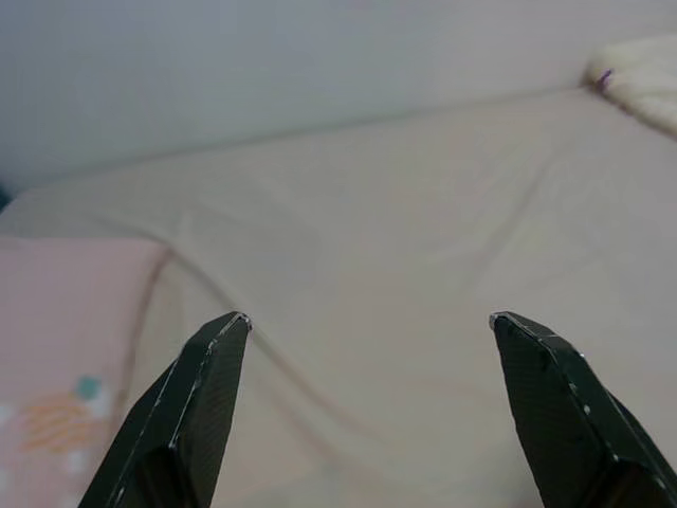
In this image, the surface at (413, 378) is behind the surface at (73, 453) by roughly 8.5 centimeters.
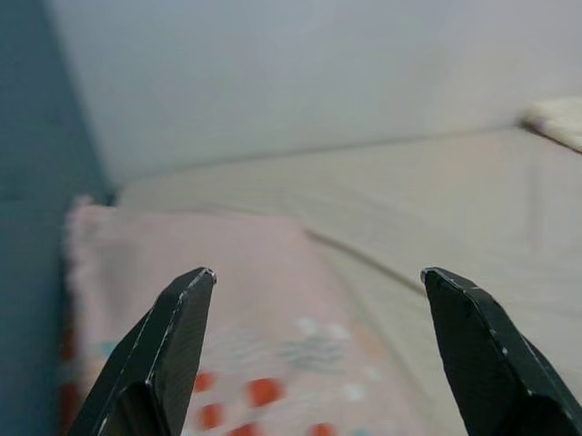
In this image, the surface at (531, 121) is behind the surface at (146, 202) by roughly 35.2 centimeters.
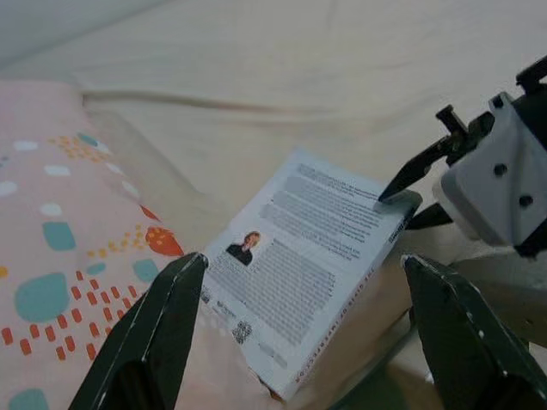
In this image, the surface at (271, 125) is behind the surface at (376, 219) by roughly 13.3 centimeters.
